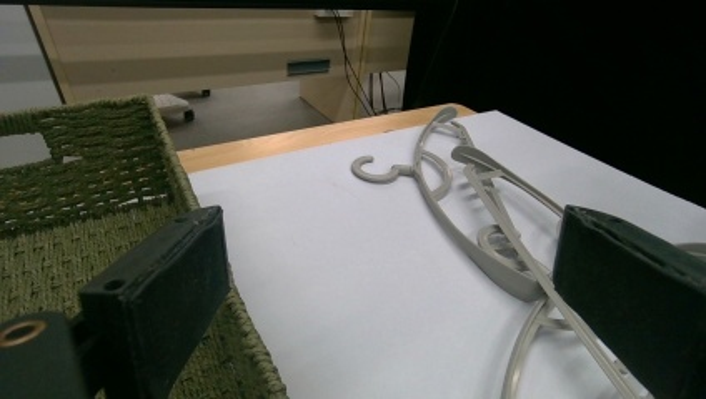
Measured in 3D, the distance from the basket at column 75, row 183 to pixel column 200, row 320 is 336 millimeters.
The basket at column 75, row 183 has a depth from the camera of 329 millimeters.
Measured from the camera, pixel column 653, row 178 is 856 millimeters away.
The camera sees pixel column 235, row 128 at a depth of 1778 millimeters.
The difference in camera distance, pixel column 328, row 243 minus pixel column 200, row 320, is 287 millimeters.
